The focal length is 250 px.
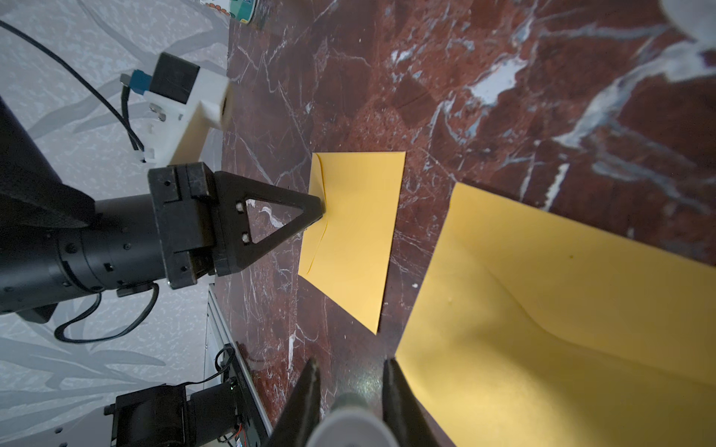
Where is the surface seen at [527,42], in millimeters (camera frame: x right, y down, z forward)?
(72, -69, 102)

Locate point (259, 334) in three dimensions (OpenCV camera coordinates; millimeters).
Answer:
(-121, 138, 341)

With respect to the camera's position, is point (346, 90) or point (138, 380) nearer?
point (346, 90)

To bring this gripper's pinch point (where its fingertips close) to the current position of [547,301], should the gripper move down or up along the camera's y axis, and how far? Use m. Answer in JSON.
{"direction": "up", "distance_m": 0.024}

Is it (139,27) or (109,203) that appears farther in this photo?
(139,27)

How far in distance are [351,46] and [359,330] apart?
0.198 metres

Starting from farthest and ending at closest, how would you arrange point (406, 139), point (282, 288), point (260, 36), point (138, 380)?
point (138, 380)
point (260, 36)
point (282, 288)
point (406, 139)

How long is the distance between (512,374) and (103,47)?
0.697 metres

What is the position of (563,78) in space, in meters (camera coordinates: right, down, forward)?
(0.079, -0.050, 0.092)

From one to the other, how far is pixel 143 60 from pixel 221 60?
0.138m

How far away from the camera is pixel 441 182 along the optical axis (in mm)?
131

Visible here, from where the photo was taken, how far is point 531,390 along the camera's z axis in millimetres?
98

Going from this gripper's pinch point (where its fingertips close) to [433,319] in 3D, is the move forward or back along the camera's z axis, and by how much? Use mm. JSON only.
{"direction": "forward", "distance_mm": 37}

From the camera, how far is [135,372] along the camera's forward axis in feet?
1.879

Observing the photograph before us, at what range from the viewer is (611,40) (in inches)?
3.27

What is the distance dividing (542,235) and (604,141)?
34 millimetres

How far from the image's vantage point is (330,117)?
0.212 meters

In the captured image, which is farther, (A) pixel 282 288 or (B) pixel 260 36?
(B) pixel 260 36

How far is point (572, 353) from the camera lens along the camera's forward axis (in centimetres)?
8.8

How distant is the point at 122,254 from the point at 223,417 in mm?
306

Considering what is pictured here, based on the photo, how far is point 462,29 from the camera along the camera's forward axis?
12.3 cm

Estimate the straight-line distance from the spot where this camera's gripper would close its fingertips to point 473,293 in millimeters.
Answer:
64

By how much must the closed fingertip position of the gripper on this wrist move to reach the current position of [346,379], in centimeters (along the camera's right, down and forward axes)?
(-0.3, 5.8, 9.5)

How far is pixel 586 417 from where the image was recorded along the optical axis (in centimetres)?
8.5

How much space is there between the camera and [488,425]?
0.110m

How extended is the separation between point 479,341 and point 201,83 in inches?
8.81

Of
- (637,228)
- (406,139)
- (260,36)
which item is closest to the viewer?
(637,228)
